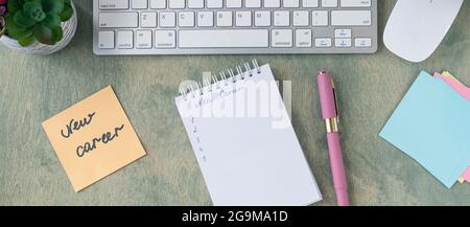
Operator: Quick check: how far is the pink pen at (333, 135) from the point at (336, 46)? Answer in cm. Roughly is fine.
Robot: 9
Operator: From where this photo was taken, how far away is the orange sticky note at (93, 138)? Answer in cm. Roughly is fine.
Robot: 85
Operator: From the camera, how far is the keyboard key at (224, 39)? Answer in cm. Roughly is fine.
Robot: 85
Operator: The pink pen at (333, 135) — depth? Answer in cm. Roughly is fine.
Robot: 83
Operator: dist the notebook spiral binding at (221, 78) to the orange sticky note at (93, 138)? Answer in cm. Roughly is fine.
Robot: 14
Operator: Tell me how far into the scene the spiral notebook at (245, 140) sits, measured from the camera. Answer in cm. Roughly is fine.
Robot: 84
